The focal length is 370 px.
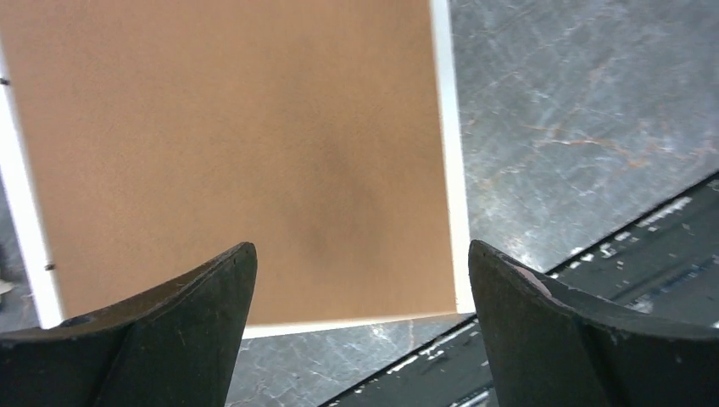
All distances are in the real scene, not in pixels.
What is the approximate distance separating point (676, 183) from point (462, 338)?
21.9 cm

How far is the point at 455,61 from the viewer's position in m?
0.286

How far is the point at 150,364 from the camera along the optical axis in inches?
2.98

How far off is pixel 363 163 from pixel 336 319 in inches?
4.90

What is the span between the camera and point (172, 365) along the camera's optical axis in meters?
0.085

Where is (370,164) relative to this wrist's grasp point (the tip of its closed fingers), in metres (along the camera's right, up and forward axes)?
(0.006, 0.049, 0.126)

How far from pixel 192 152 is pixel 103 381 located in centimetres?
24.3

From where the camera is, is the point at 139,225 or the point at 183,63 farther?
the point at 139,225

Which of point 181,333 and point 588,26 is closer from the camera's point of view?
point 181,333

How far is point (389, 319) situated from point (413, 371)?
67 millimetres

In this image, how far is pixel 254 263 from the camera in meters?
0.147

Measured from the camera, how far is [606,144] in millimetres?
295

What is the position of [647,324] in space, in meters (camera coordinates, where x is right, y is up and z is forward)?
(0.054, -0.023, 0.070)

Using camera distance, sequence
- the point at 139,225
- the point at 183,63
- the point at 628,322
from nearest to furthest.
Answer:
the point at 628,322 → the point at 183,63 → the point at 139,225

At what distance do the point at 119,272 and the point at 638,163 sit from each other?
1.419 feet

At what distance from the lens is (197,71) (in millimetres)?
269

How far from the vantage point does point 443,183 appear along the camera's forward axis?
281 millimetres

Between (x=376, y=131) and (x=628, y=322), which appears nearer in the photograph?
(x=628, y=322)

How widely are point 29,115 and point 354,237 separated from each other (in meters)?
0.263

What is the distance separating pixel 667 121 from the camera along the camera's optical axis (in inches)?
11.55

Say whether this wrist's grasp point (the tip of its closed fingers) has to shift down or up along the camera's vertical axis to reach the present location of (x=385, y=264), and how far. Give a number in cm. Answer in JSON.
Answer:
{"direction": "down", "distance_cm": 2.7}

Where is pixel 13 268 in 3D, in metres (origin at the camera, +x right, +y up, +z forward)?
(-0.296, -0.053, 0.305)

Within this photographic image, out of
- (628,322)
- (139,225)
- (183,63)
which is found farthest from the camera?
(139,225)

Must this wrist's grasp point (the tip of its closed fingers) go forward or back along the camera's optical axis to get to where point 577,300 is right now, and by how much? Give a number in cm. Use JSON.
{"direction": "back", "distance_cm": 6.3}

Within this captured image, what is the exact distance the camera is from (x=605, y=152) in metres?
0.296

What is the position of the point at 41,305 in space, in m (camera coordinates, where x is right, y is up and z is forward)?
(-0.264, -0.082, 0.296)

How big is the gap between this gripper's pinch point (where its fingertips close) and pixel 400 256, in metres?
0.140
